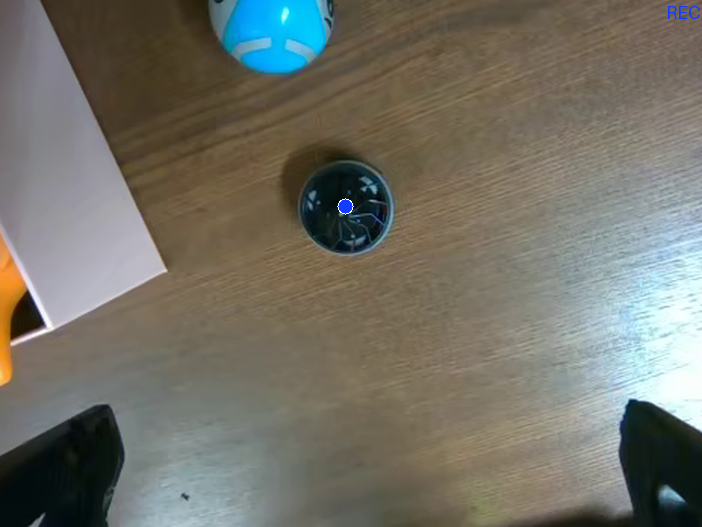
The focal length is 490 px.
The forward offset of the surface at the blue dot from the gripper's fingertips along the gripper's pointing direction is 18.1 cm.
